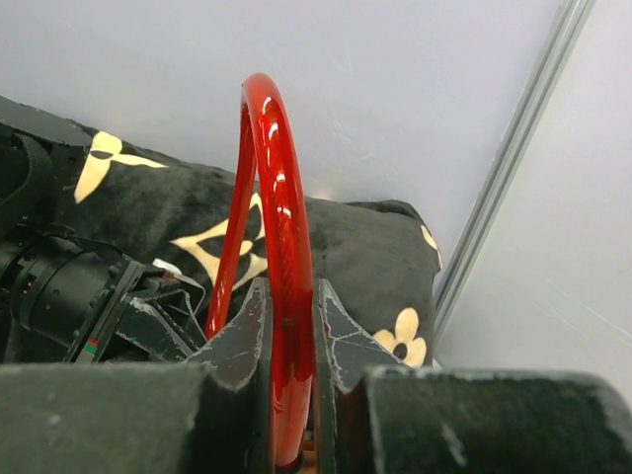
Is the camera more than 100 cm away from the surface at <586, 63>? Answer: No
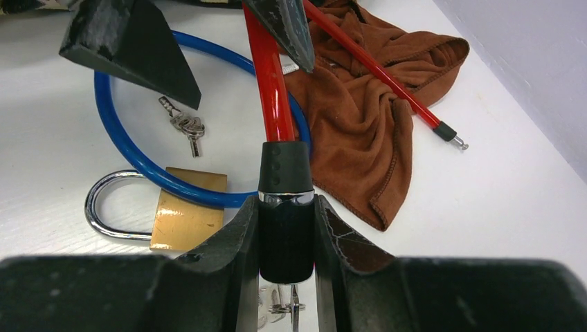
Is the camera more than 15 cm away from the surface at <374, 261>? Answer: No
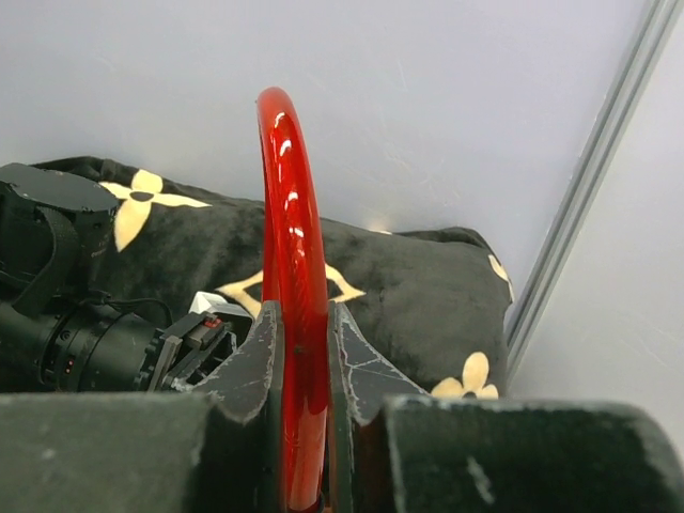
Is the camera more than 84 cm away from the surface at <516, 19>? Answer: No
